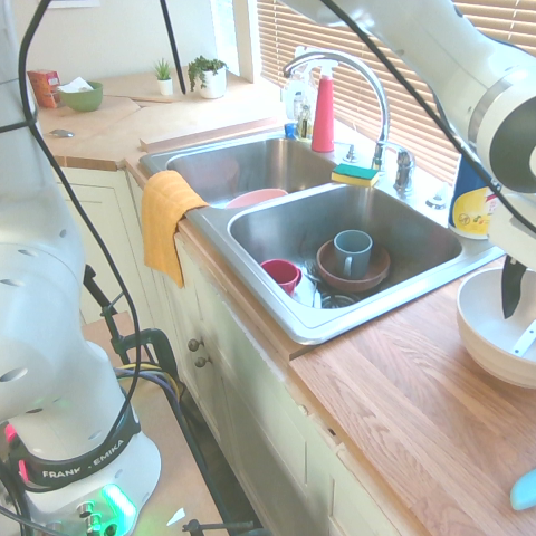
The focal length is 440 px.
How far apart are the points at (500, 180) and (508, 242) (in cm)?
17.4
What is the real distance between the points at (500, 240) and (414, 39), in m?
0.256
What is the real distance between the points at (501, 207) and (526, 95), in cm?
19.8
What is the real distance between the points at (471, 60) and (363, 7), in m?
0.159
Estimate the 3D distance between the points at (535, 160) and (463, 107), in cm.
9.2
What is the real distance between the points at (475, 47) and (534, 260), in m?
0.235
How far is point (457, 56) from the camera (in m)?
0.405
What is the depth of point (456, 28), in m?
0.388
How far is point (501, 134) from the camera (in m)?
0.338
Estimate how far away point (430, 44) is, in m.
0.392
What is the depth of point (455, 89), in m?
0.416
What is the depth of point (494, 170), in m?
0.358
